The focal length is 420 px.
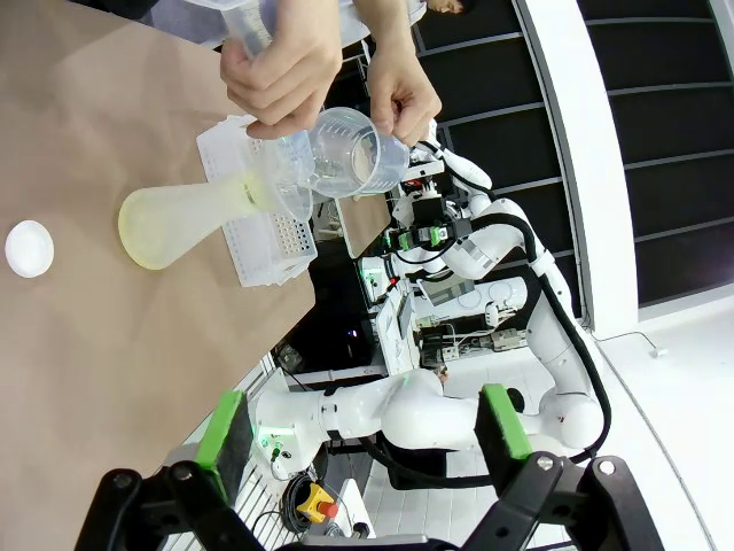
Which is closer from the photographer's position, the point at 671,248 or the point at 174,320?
the point at 174,320

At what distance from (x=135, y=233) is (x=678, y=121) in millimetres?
5348

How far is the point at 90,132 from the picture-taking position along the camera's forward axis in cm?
39.2

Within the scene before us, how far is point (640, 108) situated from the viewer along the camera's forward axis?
3696 mm

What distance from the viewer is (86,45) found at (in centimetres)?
38.0

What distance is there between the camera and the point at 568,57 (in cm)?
377.7

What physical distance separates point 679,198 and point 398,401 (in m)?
4.95

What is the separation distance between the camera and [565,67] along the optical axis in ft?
12.51

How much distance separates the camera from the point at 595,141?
395.7 cm

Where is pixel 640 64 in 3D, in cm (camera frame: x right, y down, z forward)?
(314.7, -248.5, 353.5)

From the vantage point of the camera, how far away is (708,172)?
3.64 m

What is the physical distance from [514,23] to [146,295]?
5106 mm

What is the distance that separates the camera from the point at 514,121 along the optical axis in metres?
4.40

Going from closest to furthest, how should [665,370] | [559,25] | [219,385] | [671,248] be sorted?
[219,385] → [665,370] → [559,25] → [671,248]

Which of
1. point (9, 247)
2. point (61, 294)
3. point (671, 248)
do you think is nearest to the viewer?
point (9, 247)

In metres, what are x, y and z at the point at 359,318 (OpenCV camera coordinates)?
(-0.042, 0.246, 2.798)

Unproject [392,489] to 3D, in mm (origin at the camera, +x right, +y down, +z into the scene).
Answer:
(222, 1701, 3117)

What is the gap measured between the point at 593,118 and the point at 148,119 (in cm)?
469.7

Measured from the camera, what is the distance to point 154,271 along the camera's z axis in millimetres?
480

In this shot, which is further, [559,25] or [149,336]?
[559,25]

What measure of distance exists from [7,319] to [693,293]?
581.9cm

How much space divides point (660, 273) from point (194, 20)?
212.34 inches

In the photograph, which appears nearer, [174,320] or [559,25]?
[174,320]
